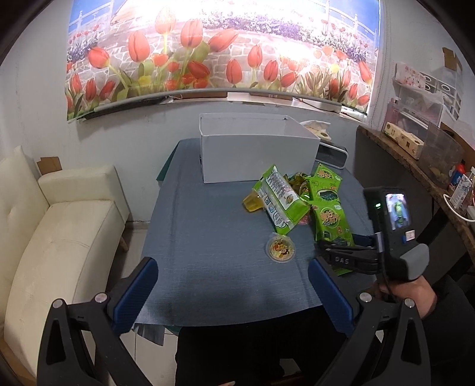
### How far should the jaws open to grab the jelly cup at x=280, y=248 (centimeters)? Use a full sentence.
The span of the jelly cup at x=280, y=248 from edge to edge is 4.8 cm.

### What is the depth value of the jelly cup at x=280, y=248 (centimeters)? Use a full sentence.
The estimated depth of the jelly cup at x=280, y=248 from the camera is 27.5 cm.

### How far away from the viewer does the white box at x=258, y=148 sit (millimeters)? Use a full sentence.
From the lens, the white box at x=258, y=148 is about 391 mm away.

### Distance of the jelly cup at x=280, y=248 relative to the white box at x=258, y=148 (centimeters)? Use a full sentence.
Going straight from the white box at x=258, y=148 to the jelly cup at x=280, y=248 covers 22.6 cm.

